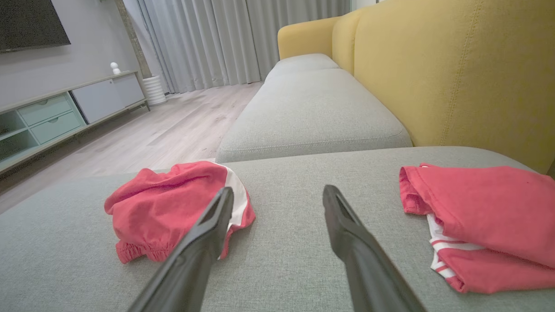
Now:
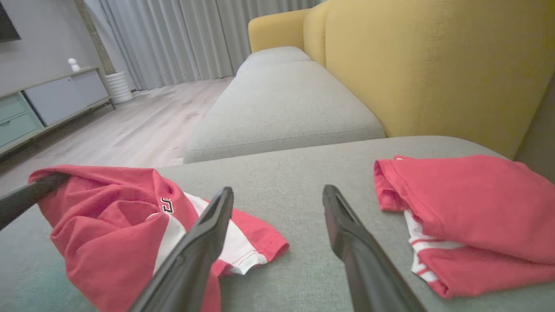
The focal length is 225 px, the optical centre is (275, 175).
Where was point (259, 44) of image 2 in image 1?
[288, 51]
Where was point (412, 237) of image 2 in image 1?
[433, 238]
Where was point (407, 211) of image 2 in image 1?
[429, 215]
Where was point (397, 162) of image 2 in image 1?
[422, 169]
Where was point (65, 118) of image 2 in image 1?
[106, 117]
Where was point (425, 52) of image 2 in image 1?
[455, 65]
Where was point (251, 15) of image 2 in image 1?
[281, 23]
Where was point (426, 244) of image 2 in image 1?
[446, 245]
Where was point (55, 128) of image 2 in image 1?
[96, 126]
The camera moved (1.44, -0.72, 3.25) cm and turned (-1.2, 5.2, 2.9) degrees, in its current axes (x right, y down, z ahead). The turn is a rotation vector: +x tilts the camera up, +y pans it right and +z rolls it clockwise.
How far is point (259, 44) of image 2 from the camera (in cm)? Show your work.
Match in image 1: (288, 51)
Lens distortion: small
Without the rotation = (288, 51) rotated by (1.2, -5.2, -2.9) degrees = (261, 45)
Parallax in x = 261 - 259 = 2 px, too small to triangulate
Depth by eye ≈ 249.7 cm
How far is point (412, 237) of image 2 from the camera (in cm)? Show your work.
Match in image 1: (433, 238)
Lens distortion: small
Without the rotation = (433, 238) rotated by (1.2, -5.2, -2.9) degrees = (406, 222)
Parallax in y = 222 - 237 = -15 px
Pixels from centre = 222 - 175 = 47 px
Depth = (focal length · move down - pixels from centre · move ahead) / parallax = (225 · (-0.72) - 47 · 3.25) / (-15) = (-162 - 152.75) / (-15) = -314.75 / (-15) = 21.0 cm
